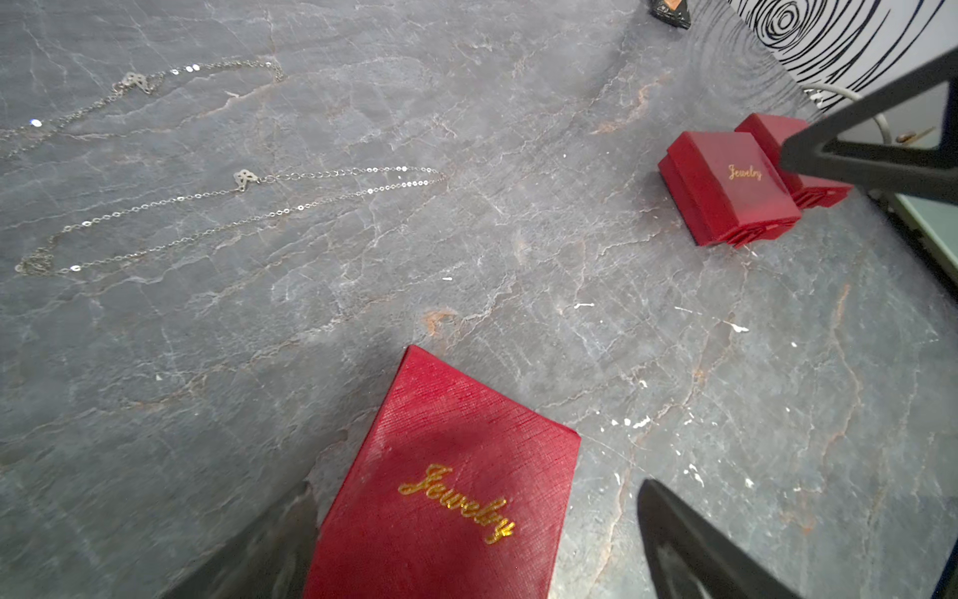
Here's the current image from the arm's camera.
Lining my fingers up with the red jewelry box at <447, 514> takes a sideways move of 1.0 centimeters left.
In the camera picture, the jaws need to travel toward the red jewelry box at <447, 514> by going down.
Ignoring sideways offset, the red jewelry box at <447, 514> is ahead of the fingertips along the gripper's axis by 1.4 centimeters.
